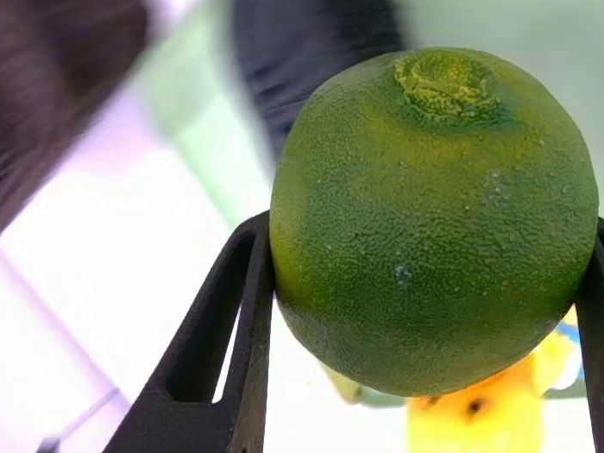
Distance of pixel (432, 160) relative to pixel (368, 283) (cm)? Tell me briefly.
Close to 2 cm.
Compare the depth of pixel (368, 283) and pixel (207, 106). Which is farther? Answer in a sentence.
Pixel (207, 106) is deeper.
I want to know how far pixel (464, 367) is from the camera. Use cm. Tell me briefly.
10 cm.
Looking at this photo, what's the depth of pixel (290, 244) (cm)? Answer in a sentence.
Its depth is about 10 cm.
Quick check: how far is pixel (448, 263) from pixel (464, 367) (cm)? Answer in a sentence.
I get 2 cm.
